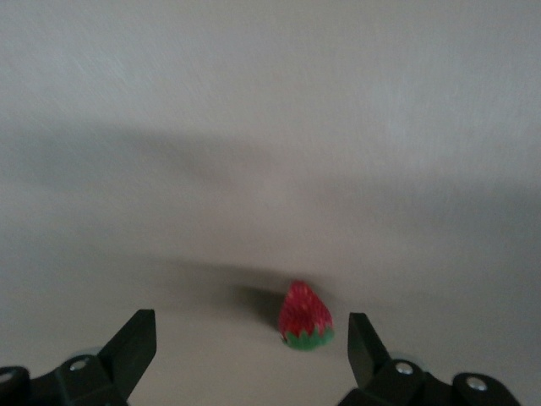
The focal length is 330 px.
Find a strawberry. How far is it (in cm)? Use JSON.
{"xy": [305, 320], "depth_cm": 18.0}
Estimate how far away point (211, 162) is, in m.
0.181
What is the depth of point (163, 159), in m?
0.182
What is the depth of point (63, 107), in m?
0.179
